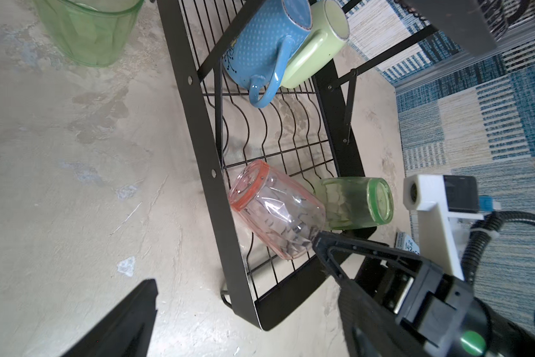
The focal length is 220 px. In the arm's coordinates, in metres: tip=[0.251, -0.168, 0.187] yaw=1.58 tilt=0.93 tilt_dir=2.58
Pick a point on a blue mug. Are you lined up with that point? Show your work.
Blue mug: at (258, 54)
Where the gripper would land if it went straight down: (154, 259)
Error right in the image ≈ 0.073 m
Error up in the image ≈ 0.217 m
Image right, in the arm's axes = (cos(yaw), sin(yaw)) = (cos(1.58), sin(1.58)) = (-0.009, 1.000)
Image up, in the arm's axes = (-sin(yaw), cos(yaw)) = (-1.000, -0.009)
Move = error right × image right + error up × image up = 0.073 × (-0.009, 1.000) + 0.217 × (-1.000, -0.009) = (-0.218, 0.071) m
Target = tip + move = (0.251, -0.168) + (-0.218, 0.071) = (0.033, -0.097) m
Length of the move = √((-0.218)² + 0.071²) = 0.229 m
Lined up (within 0.02 m)? 0.229 ≥ 0.02, so no
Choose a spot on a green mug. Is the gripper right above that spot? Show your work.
Green mug: at (325, 42)
Where the gripper would land if it went straight down: (154, 259)
Error right in the image ≈ 0.150 m
Error up in the image ≈ 0.247 m
Image right, in the arm's axes = (cos(yaw), sin(yaw)) = (cos(1.58), sin(1.58)) = (-0.009, 1.000)
Image up, in the arm's axes = (-sin(yaw), cos(yaw)) = (-1.000, -0.009)
Move = error right × image right + error up × image up = 0.150 × (-0.009, 1.000) + 0.247 × (-1.000, -0.009) = (-0.248, 0.148) m
Target = tip + move = (0.251, -0.168) + (-0.248, 0.148) = (0.003, -0.020) m
Length of the move = √((-0.248)² + 0.148²) = 0.289 m
Lined up (within 0.02 m)? 0.289 ≥ 0.02, so no
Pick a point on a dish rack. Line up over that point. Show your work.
Dish rack: at (297, 134)
Where the gripper would land if it went straight down: (154, 259)
Error right in the image ≈ 0.207 m
Error up in the image ≈ 0.179 m
Image right, in the arm's axes = (cos(yaw), sin(yaw)) = (cos(1.58), sin(1.58)) = (-0.009, 1.000)
Image up, in the arm's axes = (-sin(yaw), cos(yaw)) = (-1.000, -0.009)
Move = error right × image right + error up × image up = 0.207 × (-0.009, 1.000) + 0.179 × (-1.000, -0.009) = (-0.181, 0.205) m
Target = tip + move = (0.251, -0.168) + (-0.181, 0.205) = (0.070, 0.037) m
Length of the move = √((-0.181)² + 0.205²) = 0.273 m
Lined up before the move (within 0.02 m)? 0.273 ≥ 0.02, so no
